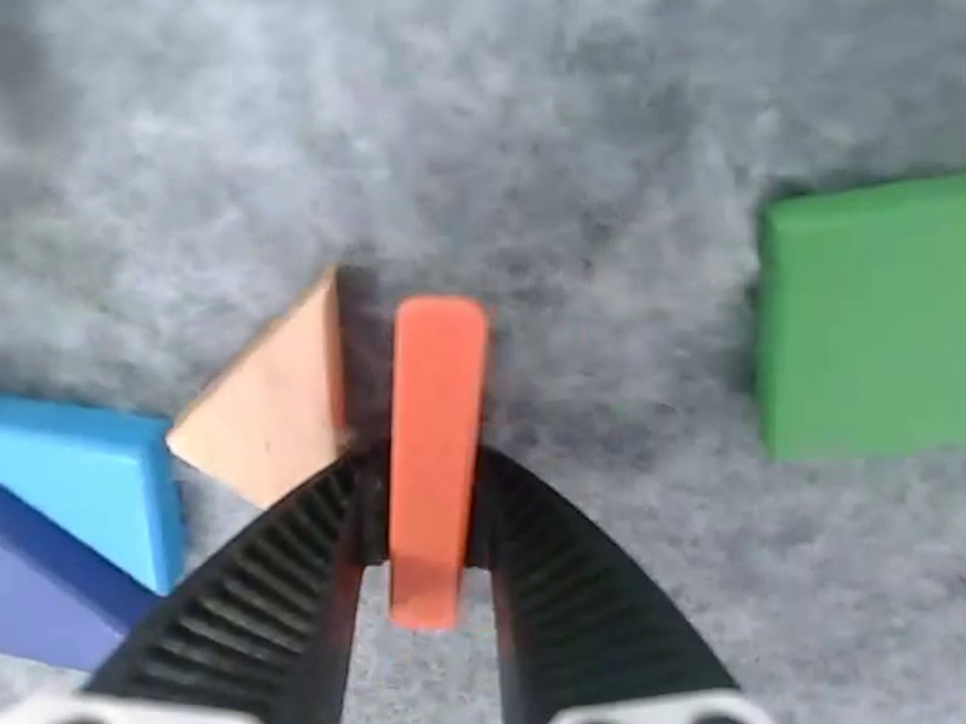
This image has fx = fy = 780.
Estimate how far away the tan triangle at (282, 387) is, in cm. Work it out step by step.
True size ≈ 2.0 cm
Edge pixels: (245, 350), (344, 449)
Size in the image = √((344 − 245)² + (449 − 350)²) = 140 px
Distance = focal length × true size / size in the image = 780 × 2.0 / 140 = 11.1 cm
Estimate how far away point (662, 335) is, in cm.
10.6
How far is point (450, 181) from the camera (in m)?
0.098
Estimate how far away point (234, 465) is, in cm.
11.2
